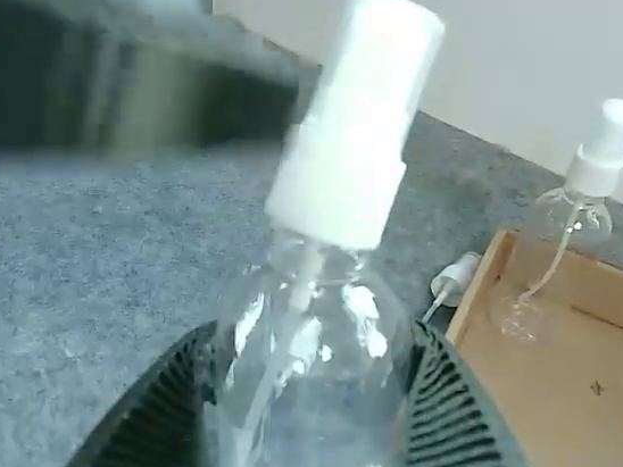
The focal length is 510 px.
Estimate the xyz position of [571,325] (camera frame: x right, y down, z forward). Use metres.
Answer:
(0.163, 0.058, 0.317)

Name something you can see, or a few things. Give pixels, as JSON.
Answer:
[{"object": "clear bottle", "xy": [307, 336]}]

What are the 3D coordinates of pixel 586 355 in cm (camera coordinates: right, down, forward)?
(16.3, 7.2, 30.0)

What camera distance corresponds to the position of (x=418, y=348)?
0.367 feet

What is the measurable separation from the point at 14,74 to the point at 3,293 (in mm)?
272

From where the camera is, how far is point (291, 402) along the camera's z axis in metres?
0.108

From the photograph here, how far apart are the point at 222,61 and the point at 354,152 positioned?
1.41 inches

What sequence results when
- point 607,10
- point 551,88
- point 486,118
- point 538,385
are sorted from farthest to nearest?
point 486,118 → point 551,88 → point 607,10 → point 538,385

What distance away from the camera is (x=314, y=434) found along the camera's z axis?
4.37 inches

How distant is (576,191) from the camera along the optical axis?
24.3 centimetres

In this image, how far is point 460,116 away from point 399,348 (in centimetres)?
43.6

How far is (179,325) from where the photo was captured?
1.008ft

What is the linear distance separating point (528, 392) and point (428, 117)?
0.317 meters

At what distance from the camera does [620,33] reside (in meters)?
0.376

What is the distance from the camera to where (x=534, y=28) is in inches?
16.51

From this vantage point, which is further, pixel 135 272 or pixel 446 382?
pixel 135 272

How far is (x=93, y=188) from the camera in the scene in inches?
15.96

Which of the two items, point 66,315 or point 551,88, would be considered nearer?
point 66,315
